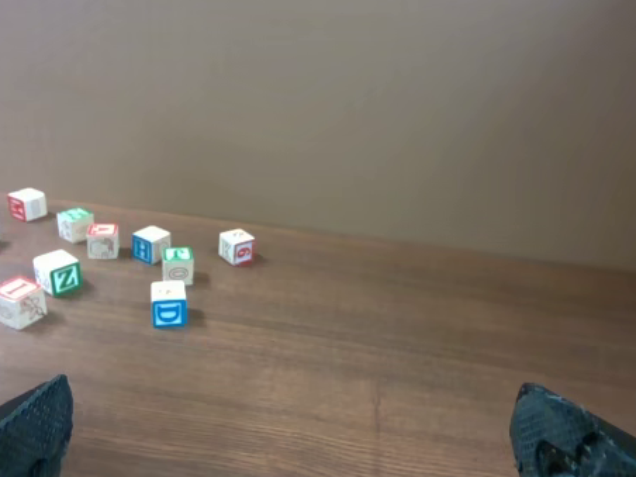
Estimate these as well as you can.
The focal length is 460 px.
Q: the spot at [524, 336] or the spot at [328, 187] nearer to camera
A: the spot at [524, 336]
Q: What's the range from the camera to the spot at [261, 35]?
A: 52.7 centimeters
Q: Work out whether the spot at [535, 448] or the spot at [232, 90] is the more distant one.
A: the spot at [232, 90]
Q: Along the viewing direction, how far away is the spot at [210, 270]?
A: 49.4 centimeters
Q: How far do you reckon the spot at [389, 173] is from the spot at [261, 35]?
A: 23.1 centimeters
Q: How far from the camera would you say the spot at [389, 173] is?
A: 59.9 centimeters
